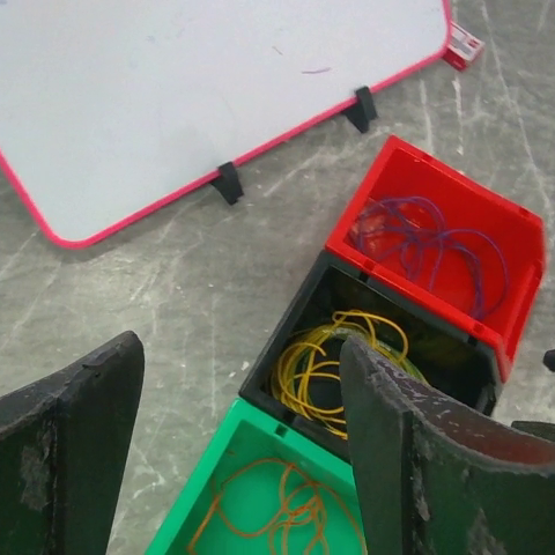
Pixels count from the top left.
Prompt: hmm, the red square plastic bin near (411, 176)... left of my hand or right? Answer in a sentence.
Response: For the red square plastic bin near (411, 176), it's right.

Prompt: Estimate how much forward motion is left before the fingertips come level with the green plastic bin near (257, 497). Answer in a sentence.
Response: The green plastic bin near (257, 497) is 2.6 centimeters ahead.

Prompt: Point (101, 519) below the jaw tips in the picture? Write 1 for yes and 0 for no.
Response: 1.

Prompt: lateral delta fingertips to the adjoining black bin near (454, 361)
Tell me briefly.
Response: 15.1 centimeters right.

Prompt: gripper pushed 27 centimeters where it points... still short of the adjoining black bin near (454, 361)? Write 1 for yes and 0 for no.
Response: 0

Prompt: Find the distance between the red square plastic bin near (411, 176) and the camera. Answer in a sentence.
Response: I'd estimate 41.3 centimeters.

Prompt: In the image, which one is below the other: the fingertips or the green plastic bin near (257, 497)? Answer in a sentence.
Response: In the image, the green plastic bin near (257, 497) is below the fingertips.

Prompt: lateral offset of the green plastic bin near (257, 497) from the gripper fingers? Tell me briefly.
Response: Should be 0.3 centimeters right.

